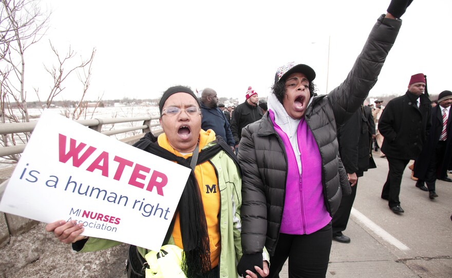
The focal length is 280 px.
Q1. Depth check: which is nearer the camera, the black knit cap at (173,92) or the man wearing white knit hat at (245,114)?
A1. the black knit cap

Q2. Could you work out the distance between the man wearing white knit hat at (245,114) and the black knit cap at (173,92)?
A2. 263.8 cm

